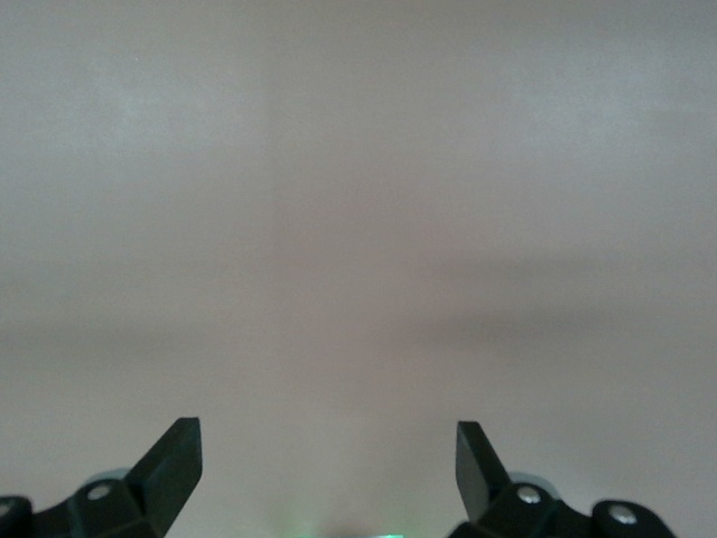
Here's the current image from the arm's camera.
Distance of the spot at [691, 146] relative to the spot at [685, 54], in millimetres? 111 mm.
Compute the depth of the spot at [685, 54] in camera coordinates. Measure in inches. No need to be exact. 21 in.
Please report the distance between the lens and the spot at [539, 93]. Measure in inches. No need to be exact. 21 in.
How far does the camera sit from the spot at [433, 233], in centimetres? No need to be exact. 56 cm.
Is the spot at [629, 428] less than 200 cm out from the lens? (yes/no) Yes.
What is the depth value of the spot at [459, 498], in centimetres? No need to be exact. 66 cm.
